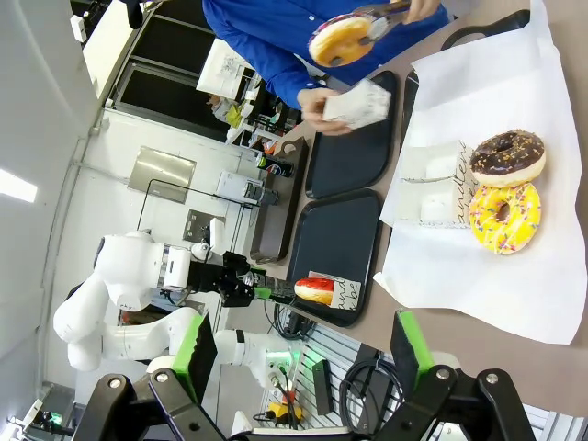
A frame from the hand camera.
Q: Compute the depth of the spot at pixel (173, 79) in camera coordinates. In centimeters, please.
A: 418.2
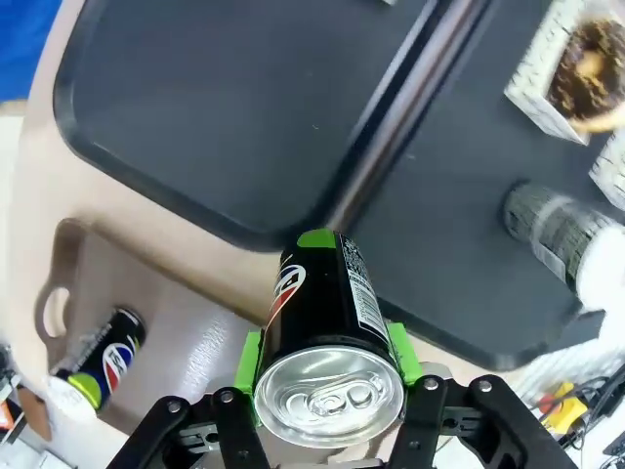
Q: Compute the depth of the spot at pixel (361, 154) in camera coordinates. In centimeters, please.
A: 25.2
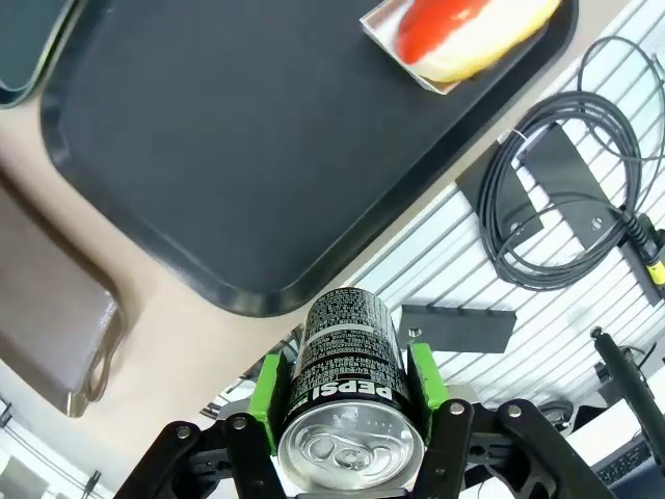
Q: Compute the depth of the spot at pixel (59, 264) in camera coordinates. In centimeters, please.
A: 28.9
